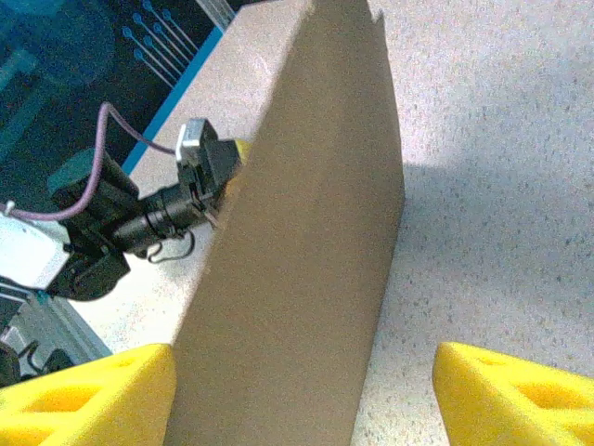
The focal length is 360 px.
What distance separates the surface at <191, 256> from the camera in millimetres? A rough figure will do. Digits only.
511

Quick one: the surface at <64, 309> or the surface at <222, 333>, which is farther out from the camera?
surface at <64, 309>

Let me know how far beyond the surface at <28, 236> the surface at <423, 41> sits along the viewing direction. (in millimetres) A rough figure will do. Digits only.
123

